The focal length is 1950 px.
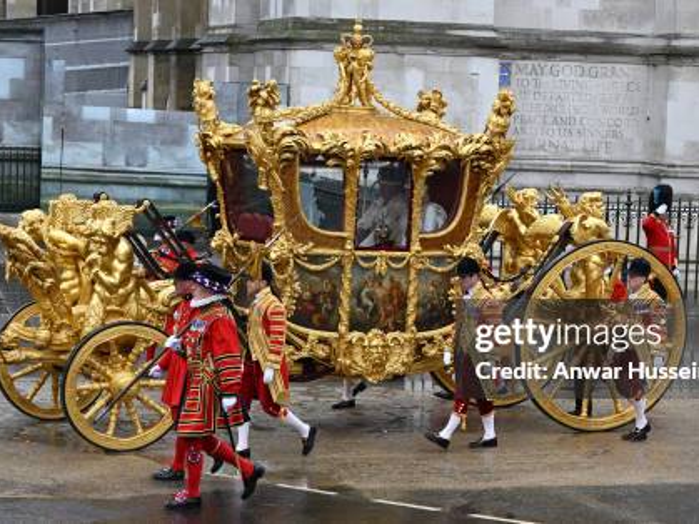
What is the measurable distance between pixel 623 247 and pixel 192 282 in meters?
3.83

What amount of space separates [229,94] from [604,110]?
513cm

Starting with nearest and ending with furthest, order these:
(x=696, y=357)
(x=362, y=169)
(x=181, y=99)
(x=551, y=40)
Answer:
(x=362, y=169) → (x=696, y=357) → (x=551, y=40) → (x=181, y=99)

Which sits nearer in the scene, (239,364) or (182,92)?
(239,364)

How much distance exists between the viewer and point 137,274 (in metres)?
13.5

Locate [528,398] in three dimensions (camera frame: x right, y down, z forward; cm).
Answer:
(138, 105, 1499)

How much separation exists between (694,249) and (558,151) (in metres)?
2.52

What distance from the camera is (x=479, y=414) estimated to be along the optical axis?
574 inches

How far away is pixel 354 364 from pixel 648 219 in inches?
207

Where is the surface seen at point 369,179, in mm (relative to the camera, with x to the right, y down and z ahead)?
(144, -593, 13960)

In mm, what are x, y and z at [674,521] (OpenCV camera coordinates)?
(1939, 1546, 11580)

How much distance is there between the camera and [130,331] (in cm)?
1298

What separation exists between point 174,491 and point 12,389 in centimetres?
235

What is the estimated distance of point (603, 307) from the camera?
1418 cm

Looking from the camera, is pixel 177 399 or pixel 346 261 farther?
pixel 346 261

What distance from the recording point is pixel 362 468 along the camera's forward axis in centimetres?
1284

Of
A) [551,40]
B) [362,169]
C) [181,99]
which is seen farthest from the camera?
[181,99]

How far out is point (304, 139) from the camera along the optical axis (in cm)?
1357

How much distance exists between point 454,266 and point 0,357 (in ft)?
10.9

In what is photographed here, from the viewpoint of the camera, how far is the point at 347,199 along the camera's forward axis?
45.5ft

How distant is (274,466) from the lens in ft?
42.2

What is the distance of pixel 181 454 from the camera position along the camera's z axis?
1224 cm
